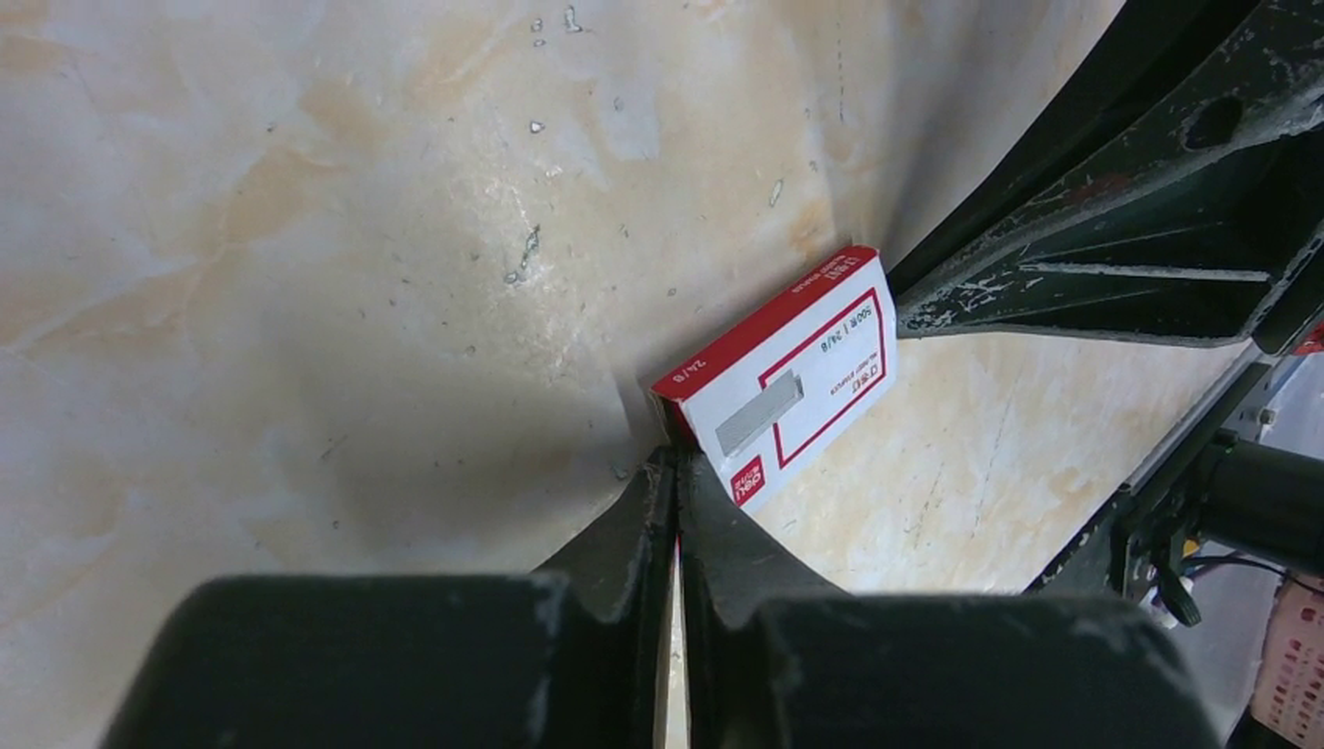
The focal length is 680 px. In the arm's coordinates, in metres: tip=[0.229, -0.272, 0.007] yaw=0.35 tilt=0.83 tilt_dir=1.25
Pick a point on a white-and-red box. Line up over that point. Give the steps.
White-and-red box: at (784, 381)
Where the gripper would land: (663, 456)
Gap right in the picture ≈ 0.024 m
Gap up in the picture ≈ 0.017 m
Picture right, in the arm's axes = (cos(yaw), sin(yaw)) = (cos(0.35), sin(0.35)) = (0.939, 0.343)
Picture up, in the arm's axes = (-sin(yaw), cos(yaw)) = (-0.343, 0.939)
Move = gap right * picture right + gap up * picture up = 0.024 * (0.939, 0.343) + 0.017 * (-0.343, 0.939) = (0.017, 0.024) m
Goal = tip + move = (0.229, -0.272) + (0.017, 0.024) = (0.246, -0.248) m
Distance to move = sqrt(0.017^2 + 0.024^2) = 0.029 m
Lined up before moving (within 0.02 m)? 0.029 >= 0.02, so no
